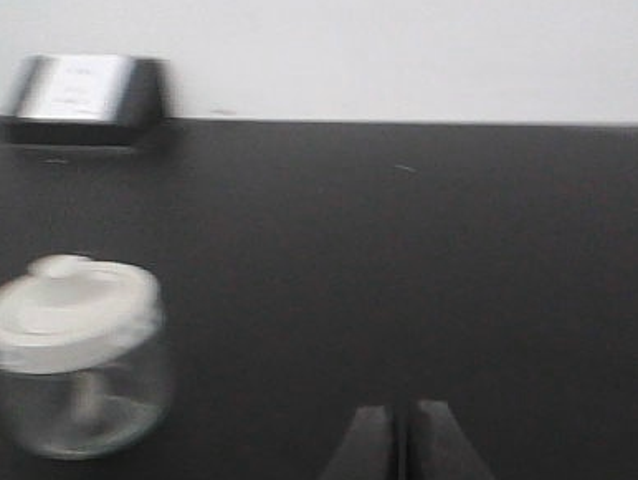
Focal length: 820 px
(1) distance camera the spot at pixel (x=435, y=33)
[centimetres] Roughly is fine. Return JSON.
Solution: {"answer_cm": 82}
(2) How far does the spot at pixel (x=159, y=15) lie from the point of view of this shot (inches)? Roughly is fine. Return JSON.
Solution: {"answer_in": 35}
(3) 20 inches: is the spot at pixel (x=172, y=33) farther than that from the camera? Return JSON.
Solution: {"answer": true}
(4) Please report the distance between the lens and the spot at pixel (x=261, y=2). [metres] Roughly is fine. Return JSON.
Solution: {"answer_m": 0.85}
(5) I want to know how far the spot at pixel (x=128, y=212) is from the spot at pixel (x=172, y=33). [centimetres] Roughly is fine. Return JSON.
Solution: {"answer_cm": 26}
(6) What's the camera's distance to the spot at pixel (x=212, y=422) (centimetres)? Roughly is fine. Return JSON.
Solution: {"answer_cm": 46}
